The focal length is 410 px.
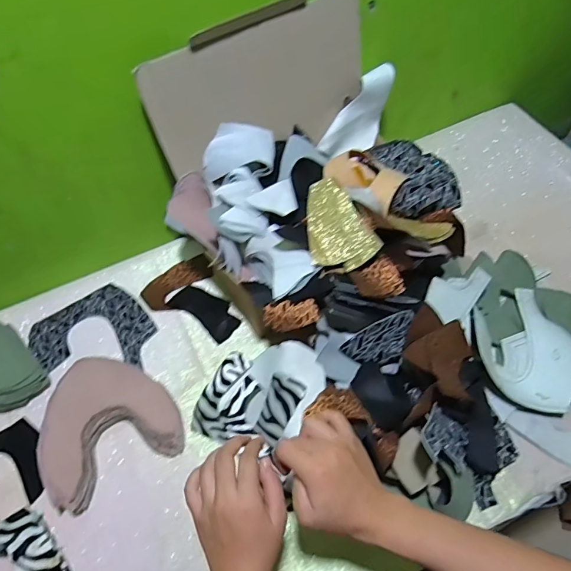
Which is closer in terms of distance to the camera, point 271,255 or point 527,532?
point 271,255

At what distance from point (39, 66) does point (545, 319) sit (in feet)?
2.315

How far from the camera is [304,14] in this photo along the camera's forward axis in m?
0.546

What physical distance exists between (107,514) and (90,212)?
1.381 ft

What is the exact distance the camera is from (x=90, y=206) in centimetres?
62.2

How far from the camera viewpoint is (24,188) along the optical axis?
55.7cm

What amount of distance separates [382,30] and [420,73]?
129 mm

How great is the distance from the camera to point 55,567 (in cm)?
44.7

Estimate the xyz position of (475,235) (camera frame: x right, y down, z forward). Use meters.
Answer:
(0.335, -0.087, 0.728)

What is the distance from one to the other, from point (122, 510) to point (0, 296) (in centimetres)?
38.1

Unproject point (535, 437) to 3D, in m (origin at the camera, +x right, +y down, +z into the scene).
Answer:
(0.319, 0.194, 0.511)

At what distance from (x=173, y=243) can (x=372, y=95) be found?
397 millimetres

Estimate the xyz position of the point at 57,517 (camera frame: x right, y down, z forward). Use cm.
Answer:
(-28.1, 28.7, 49.9)

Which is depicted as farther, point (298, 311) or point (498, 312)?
point (498, 312)

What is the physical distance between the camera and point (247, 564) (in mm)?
338

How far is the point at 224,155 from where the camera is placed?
589 mm

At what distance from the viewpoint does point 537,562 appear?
31.4cm

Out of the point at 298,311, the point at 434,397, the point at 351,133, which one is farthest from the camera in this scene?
the point at 351,133

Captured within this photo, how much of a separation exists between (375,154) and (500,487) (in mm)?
478

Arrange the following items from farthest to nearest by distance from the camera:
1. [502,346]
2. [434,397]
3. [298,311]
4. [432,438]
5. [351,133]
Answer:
[351,133] > [502,346] > [298,311] > [434,397] > [432,438]

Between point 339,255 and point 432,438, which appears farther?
point 339,255

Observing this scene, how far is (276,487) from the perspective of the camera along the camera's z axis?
377 mm

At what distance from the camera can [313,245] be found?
1.718ft
